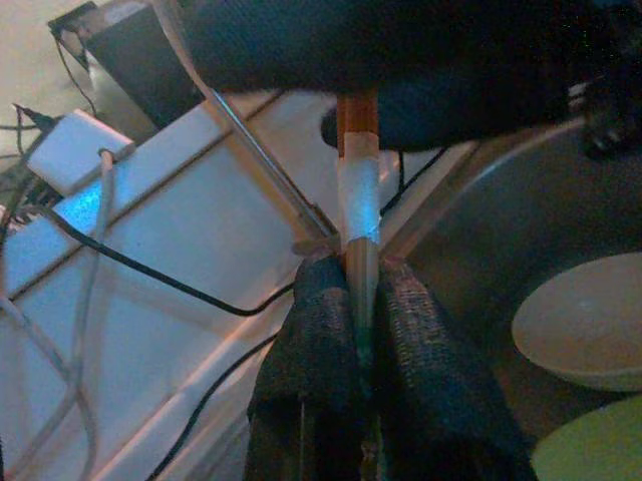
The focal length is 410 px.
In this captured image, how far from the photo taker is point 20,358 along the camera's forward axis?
33.9 cm

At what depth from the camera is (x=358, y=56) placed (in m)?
0.067

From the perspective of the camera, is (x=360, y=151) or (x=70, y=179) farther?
(x=70, y=179)

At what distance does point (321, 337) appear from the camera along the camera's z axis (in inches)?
2.49

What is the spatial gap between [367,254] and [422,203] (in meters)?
0.387

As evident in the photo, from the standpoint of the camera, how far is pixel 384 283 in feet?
0.259

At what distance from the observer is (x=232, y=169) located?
1.384ft

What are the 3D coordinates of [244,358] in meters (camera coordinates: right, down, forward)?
(-0.079, 0.114, 0.405)

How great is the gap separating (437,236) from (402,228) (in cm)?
4.4

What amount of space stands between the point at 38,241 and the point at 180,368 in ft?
0.585

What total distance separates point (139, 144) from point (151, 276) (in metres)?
0.125

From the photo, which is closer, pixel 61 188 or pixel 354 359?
pixel 354 359

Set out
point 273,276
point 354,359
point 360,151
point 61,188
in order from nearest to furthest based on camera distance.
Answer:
point 354,359 → point 360,151 → point 61,188 → point 273,276

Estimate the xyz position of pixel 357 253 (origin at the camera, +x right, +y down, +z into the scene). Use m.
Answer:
(0.007, 0.002, 0.083)

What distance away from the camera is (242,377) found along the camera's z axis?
15.24 inches

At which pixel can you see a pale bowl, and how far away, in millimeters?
(586, 320), 375 millimeters

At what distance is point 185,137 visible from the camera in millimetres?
380

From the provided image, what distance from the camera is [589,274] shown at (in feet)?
1.339
